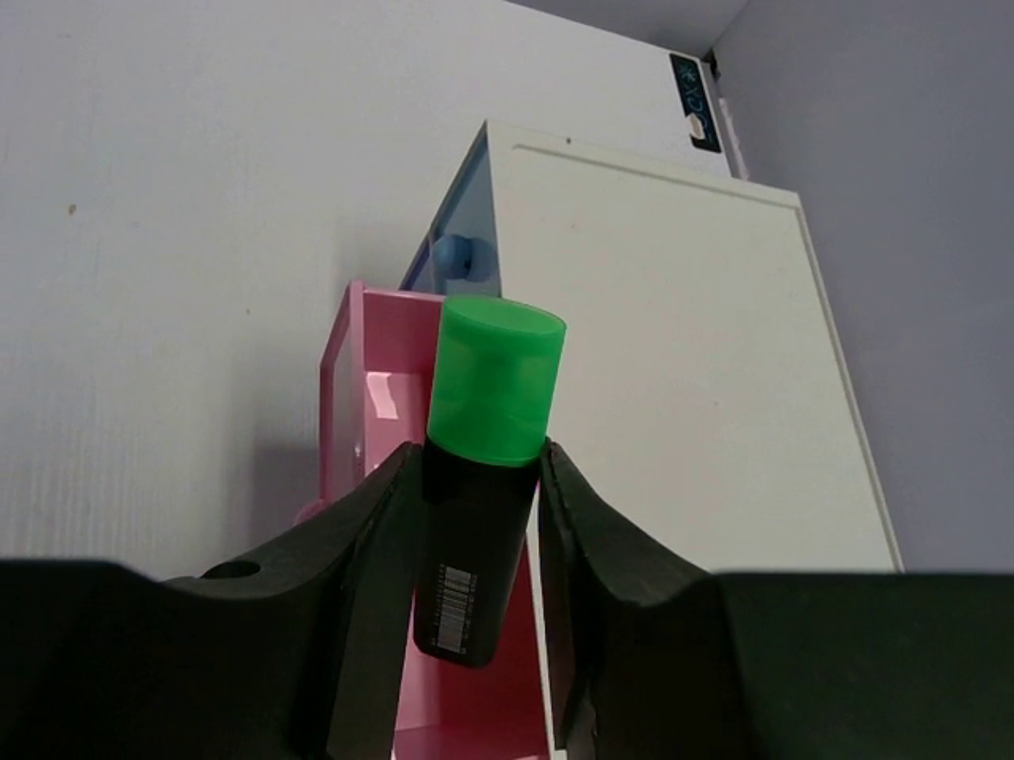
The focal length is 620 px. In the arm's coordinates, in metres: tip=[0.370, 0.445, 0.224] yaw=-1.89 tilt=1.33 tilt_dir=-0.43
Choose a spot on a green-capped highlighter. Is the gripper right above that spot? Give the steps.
Green-capped highlighter: at (496, 380)
Spot straight below the gripper: (481, 458)
Error right in the image ≈ -0.008 m, after correcting for the viewing angle (in raw pixels, the point is right of the landing spot)
Error up in the image ≈ 0.008 m
Image right, in the arm's axes = (cos(yaw), sin(yaw)) = (cos(-1.89), sin(-1.89)) = (-0.314, -0.949)
Image up, in the arm's axes = (-sin(yaw), cos(yaw)) = (0.949, -0.314)
Move = error right * image right + error up * image up = -0.008 * (-0.314, -0.949) + 0.008 * (0.949, -0.314) = (0.010, 0.005) m
Target = tip + move = (0.370, 0.445) + (0.010, 0.005) = (0.380, 0.450) m
Length of the move = sqrt(0.010^2 + 0.005^2) = 0.011 m
Lined up (within 0.02 m)? 0.011 < 0.02, so yes
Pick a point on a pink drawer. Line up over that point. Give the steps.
Pink drawer: at (346, 396)
Spot straight below the gripper: (481, 458)
Error right in the image ≈ -0.024 m
Error up in the image ≈ 0.035 m
Image right, in the arm's axes = (cos(yaw), sin(yaw)) = (cos(-1.89), sin(-1.89)) = (-0.314, -0.949)
Image up, in the arm's axes = (-sin(yaw), cos(yaw)) = (0.949, -0.314)
Move = error right * image right + error up * image up = -0.024 * (-0.314, -0.949) + 0.035 * (0.949, -0.314) = (0.041, 0.012) m
Target = tip + move = (0.370, 0.445) + (0.041, 0.012) = (0.411, 0.457) m
Length of the move = sqrt(0.041^2 + 0.012^2) = 0.043 m
Already lined up (within 0.02 m)? 0.043 >= 0.02, so no
